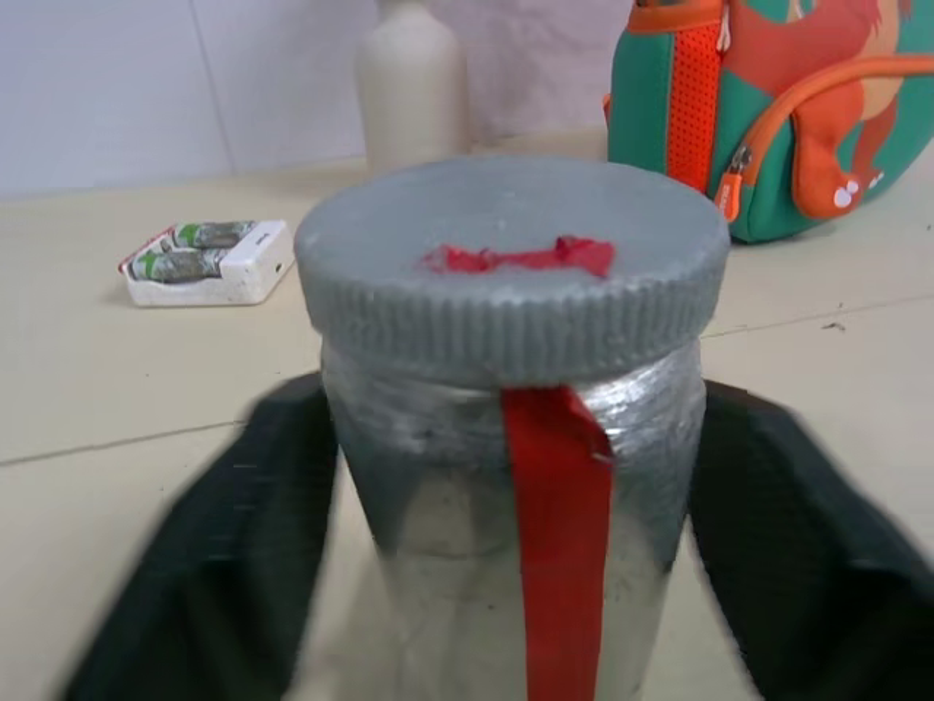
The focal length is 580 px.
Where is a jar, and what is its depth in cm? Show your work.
Pixel: (533, 606)
Edges: (337, 428), (699, 428)
Apparent span = 699 - 337 = 362 px
True span ≈ 4.4 cm
Depth = focal length * true span / apparent span = 580 * 4.4 / 362 = 7.0 cm
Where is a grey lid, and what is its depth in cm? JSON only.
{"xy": [585, 310], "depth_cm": 5.4}
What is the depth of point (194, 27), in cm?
48.9
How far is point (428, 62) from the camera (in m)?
0.378
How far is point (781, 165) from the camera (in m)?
0.287
